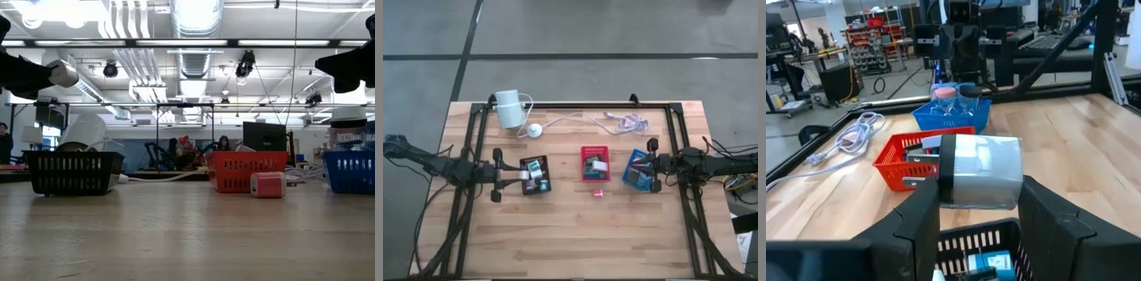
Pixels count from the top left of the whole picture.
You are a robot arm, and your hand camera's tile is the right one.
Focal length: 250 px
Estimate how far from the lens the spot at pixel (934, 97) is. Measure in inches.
Looks like 23.2 in.
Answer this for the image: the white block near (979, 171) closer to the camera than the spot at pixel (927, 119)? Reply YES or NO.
YES
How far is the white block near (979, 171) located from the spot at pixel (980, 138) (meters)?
That's roughly 0.017 m.
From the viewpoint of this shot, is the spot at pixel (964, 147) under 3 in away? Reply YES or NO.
NO
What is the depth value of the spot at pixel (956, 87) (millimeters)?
Somewhere near 536 mm.
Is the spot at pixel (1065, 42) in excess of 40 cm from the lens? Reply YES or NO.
YES
